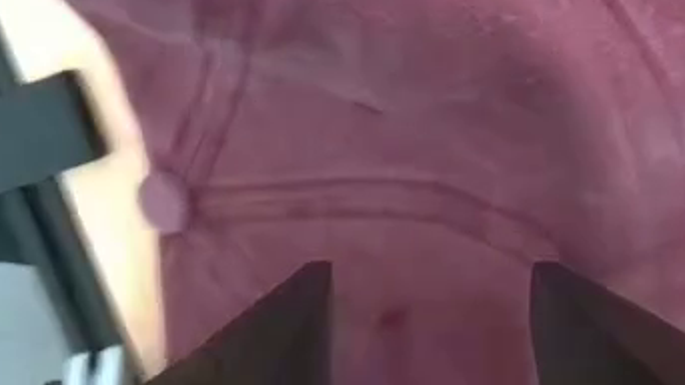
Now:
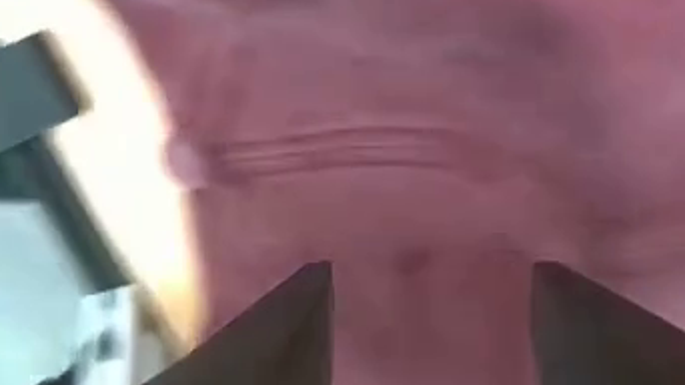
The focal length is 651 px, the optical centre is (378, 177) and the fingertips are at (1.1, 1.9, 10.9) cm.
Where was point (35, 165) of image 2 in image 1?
[38, 208]
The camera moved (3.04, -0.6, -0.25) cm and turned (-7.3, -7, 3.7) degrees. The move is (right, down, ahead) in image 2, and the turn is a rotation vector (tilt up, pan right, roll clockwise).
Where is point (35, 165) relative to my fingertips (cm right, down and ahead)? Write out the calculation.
Same point in image 1: (38, 208)
Lens distortion: small
Corrected for the turn = (38, 208) rotated by (7.3, 7, -3.7) degrees = (134, 144)
Parallax in x = 134 - 35 = 99 px
Pixels from centre = 134 - 378 = -244 px
Depth = (focal length * move right - pixels from centre * move ahead) / parallax = (651 * 3.04 - (-244) * (-0.25)) / 99 = (1979.04 - 61) / 99 = 1918.04 / 99 = 19.4 cm
Right of the camera = (x - centre x) * depth / focal length = (35 - 378) * 19.4 / 651 = -10.2 cm
Down from the camera = (y - centre y) * depth / focal length = (165 - 177) * 19.4 / 651 = -0.4 cm
From the fingertips = (right, down, depth) - fingertips = (-10.2, -0.4, 19.4) - (1.1, 1.9, 10.9) = (-11.3, -2.3, 8.5) cm
Would the fingertips close on that exact spot? no
